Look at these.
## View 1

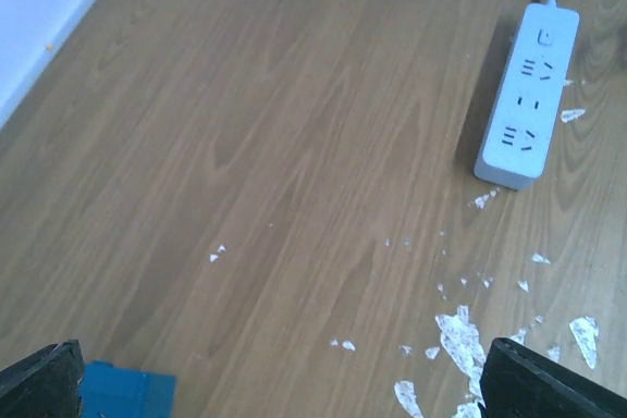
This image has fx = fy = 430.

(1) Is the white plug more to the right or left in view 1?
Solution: right
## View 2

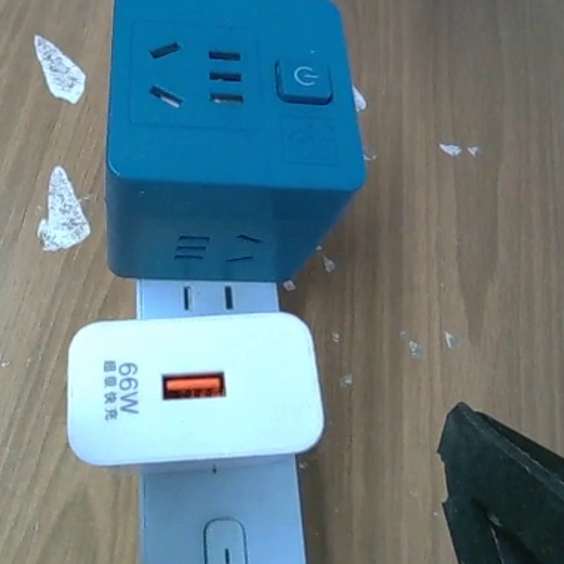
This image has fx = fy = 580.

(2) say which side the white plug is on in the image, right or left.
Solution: left
